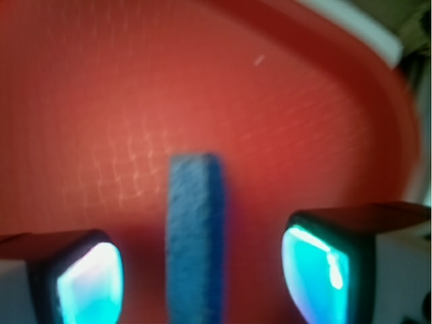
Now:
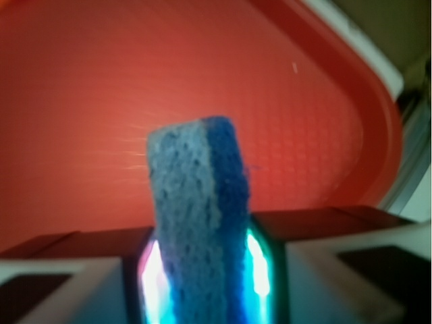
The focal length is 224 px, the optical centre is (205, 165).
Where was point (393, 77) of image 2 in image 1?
[389, 43]
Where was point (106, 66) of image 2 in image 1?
[27, 113]
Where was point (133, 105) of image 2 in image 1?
[68, 155]
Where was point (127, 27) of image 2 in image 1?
[43, 58]
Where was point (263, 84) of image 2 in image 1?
[225, 91]
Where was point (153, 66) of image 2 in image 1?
[82, 100]
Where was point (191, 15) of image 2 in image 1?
[116, 23]
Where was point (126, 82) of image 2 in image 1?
[53, 127]
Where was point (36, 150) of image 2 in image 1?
out of view
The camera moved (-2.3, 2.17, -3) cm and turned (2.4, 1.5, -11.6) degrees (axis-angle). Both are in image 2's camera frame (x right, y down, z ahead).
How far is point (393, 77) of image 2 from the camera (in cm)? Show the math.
Match in image 1: (389, 43)
Lens distortion: too large to triangulate
Depth ≈ 15.6 cm
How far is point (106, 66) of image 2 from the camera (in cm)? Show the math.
Match in image 1: (27, 113)
Lens distortion: too large to triangulate
Depth ≈ 13.1 cm
